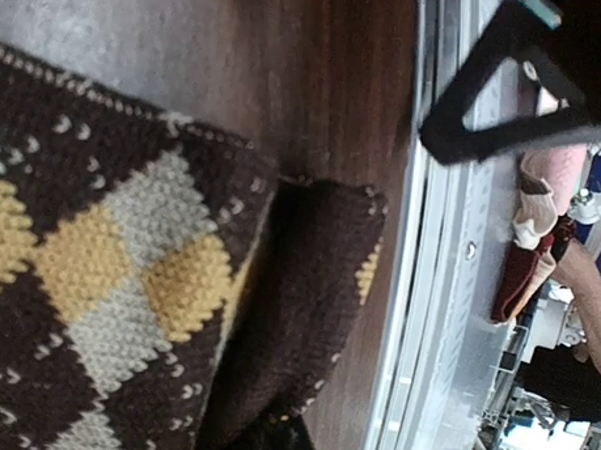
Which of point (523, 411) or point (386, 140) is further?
point (523, 411)

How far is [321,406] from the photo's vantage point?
13.0cm

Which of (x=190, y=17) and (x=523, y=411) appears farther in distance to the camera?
(x=523, y=411)

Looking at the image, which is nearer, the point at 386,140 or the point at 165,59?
the point at 165,59

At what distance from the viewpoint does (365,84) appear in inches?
4.41

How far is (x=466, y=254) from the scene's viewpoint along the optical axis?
0.736ft

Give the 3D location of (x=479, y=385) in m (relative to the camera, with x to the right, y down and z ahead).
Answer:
(0.209, 0.185, 0.461)

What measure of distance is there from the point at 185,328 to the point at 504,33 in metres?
0.147

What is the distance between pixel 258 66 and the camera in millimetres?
77

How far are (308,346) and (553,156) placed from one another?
0.419 m

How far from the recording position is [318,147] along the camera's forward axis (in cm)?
9.9

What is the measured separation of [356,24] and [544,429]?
368.5cm

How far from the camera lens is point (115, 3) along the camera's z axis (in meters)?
0.051

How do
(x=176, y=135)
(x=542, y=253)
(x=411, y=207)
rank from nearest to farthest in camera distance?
(x=176, y=135) < (x=411, y=207) < (x=542, y=253)

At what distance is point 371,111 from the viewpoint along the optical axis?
11.7 centimetres

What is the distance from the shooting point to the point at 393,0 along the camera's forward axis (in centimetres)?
11.7

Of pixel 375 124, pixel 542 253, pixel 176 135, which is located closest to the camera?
pixel 176 135

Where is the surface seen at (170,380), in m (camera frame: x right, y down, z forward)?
(-0.019, 0.024, 0.062)

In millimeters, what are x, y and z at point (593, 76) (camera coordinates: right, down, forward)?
(104, -50, 126)

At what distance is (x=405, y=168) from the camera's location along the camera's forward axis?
14.4cm

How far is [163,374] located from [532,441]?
367.2cm

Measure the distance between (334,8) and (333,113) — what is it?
2.5 centimetres

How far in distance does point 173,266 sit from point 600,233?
0.963 m
